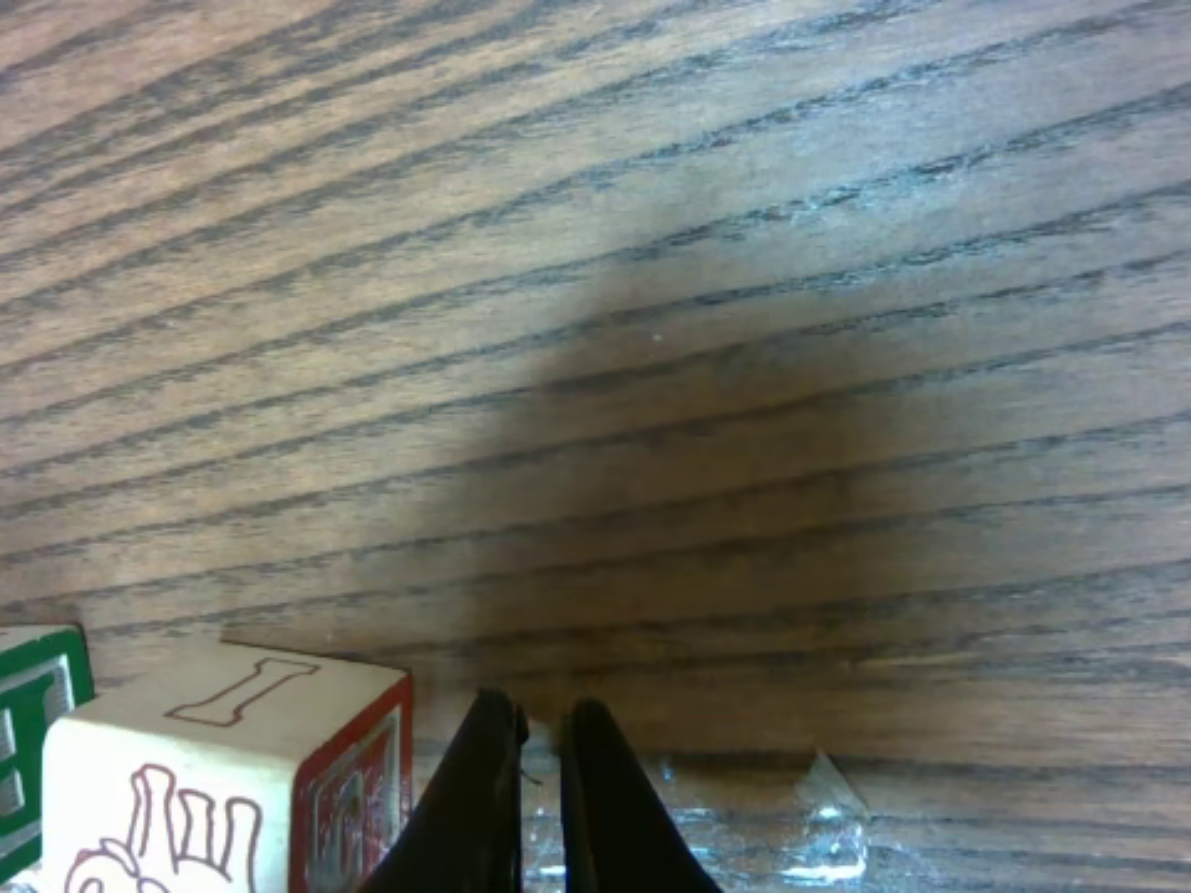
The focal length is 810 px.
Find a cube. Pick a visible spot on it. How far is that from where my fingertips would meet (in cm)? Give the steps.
Where the fingertips would meet: pixel (562, 738), depth ≈ 9.5 cm
Cube: pixel (227, 777), depth ≈ 8.1 cm
Ahead = object depth − fingertip depth = 8.1 − 9.5 = -1.4 cm
Right of the fingertips ≈ -3.4 cm
Down from the fingertips ≈ -0.1 cm
Distance = √(ahead² + right² + down²) = √((-1.4)² + (-3.4)² + (-0.1)²) = 3.7 cm
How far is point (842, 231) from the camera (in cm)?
9.2
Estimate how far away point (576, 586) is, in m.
0.103
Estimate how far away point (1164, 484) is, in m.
0.087
